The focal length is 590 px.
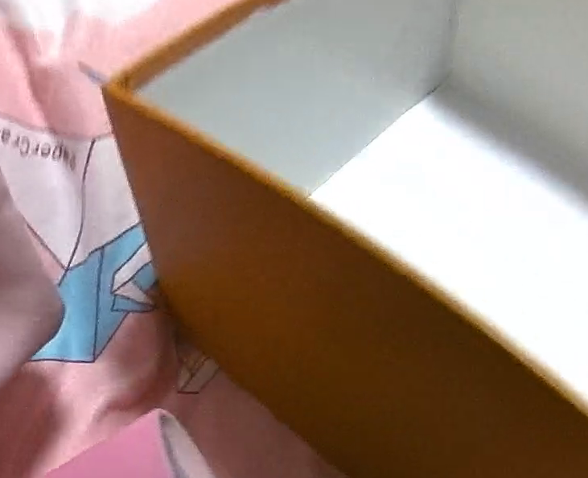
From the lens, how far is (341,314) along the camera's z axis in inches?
5.83

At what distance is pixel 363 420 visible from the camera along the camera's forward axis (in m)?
0.173

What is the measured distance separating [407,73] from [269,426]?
185mm

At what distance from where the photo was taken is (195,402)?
227mm

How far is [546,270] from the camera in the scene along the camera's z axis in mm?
262

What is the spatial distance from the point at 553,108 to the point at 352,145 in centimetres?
10.4

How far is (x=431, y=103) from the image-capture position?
0.324 metres

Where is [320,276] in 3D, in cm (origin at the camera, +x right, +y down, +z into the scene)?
(0.6, 0.9, 14.4)

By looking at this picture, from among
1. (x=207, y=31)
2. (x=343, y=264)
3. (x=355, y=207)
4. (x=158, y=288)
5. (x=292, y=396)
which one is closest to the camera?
(x=343, y=264)

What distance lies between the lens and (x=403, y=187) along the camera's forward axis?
0.951 ft

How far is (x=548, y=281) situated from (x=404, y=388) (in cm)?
14.3

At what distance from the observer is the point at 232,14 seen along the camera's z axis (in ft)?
0.586

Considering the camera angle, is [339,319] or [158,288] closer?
[339,319]

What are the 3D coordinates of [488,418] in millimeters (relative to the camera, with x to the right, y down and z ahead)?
(45, 38, 128)

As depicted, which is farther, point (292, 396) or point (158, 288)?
point (158, 288)

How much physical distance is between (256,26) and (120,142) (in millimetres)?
60

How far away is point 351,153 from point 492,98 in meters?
0.084

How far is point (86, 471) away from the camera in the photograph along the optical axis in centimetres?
13.6

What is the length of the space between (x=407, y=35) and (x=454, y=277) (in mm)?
114

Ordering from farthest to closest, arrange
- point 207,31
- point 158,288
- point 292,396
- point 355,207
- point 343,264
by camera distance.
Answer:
point 355,207 > point 158,288 > point 292,396 > point 207,31 > point 343,264

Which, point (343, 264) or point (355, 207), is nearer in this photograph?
point (343, 264)

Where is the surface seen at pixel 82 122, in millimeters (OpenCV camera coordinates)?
(-76, -45, 213)

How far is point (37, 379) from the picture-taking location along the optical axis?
212 mm
